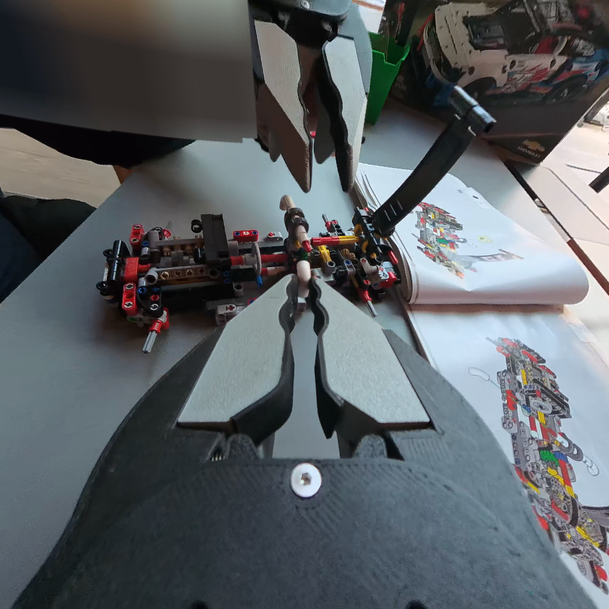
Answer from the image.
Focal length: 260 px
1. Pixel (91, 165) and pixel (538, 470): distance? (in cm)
approx. 198 centimeters
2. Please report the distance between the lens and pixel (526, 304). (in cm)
approx. 26 centimeters
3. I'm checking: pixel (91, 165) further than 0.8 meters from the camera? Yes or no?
yes
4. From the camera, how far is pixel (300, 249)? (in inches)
approx. 8 inches
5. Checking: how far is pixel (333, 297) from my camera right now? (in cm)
approx. 12 centimeters
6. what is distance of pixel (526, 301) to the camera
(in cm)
approx. 25 centimeters
